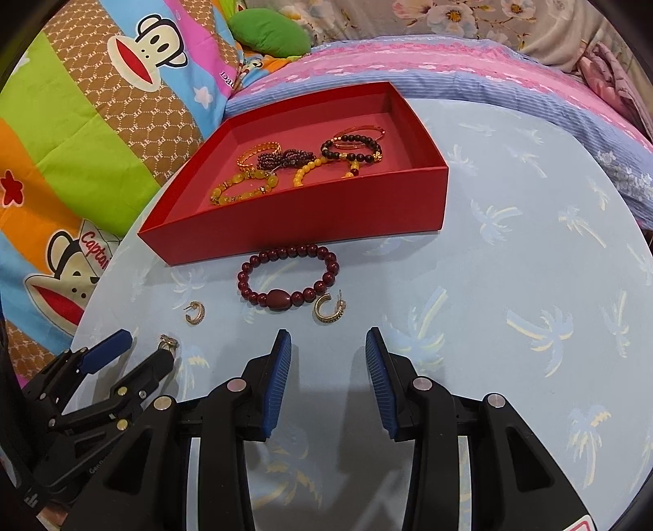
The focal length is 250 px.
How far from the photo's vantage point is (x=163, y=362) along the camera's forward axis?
13.4 cm

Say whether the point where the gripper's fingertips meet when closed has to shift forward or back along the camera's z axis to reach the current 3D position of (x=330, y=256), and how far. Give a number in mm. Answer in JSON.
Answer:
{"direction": "forward", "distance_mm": 34}

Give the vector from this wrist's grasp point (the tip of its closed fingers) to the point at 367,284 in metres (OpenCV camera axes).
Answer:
(0.023, -0.030, 0.022)

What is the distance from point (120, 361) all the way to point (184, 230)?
0.455ft

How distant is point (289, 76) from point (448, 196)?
0.525 meters

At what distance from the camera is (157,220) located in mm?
193

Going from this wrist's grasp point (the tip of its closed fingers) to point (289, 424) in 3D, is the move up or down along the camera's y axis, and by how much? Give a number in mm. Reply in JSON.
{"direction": "down", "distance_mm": 42}

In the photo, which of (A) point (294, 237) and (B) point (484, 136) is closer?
(A) point (294, 237)

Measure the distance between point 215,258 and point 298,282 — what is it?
8.6 cm

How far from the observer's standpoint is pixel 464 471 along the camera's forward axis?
0.079 metres

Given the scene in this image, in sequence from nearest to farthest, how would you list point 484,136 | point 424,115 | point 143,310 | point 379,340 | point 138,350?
1. point 379,340
2. point 138,350
3. point 143,310
4. point 484,136
5. point 424,115

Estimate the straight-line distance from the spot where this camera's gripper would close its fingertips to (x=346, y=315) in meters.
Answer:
0.021

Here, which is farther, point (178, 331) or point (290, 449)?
point (178, 331)

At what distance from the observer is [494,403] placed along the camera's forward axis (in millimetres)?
61

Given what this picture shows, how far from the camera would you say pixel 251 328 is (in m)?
0.154

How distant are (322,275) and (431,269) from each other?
0.067 meters

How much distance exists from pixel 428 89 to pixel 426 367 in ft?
1.427

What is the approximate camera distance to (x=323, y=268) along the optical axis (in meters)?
0.166

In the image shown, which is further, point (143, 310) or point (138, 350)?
point (143, 310)

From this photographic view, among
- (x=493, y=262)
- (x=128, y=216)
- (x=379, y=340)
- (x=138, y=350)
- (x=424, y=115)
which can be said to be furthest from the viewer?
(x=128, y=216)

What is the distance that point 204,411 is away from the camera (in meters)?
0.062

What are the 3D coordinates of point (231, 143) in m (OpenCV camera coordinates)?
(-0.142, -0.194, 0.319)

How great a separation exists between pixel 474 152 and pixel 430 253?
0.145 meters

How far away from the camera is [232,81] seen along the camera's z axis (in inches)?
18.27

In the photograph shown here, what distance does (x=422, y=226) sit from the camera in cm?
15.5

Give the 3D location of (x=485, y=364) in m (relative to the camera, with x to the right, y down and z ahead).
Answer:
(0.081, 0.046, 0.106)

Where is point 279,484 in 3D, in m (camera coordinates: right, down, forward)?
(-0.025, 0.108, 0.096)
